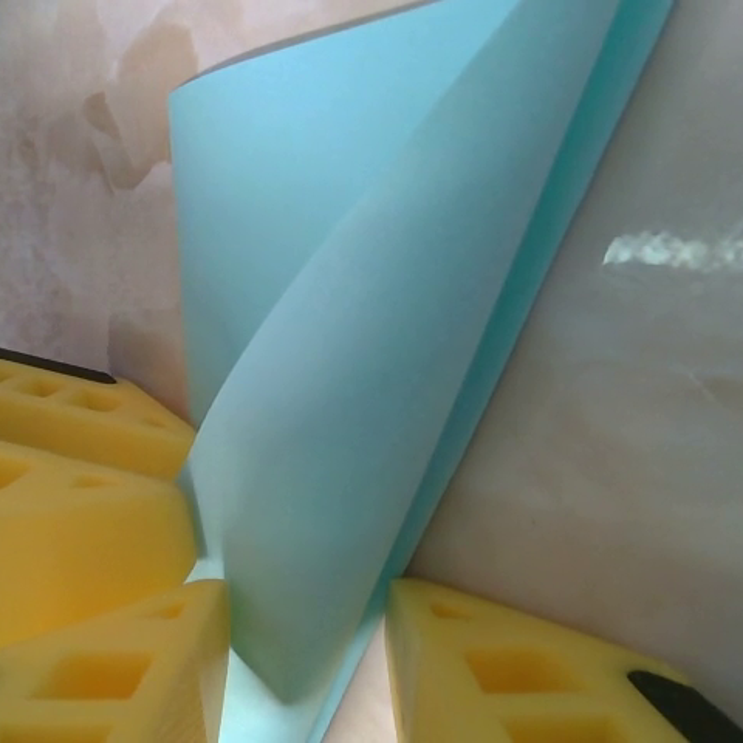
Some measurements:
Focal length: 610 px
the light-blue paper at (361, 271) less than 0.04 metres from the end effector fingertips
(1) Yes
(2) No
(2)
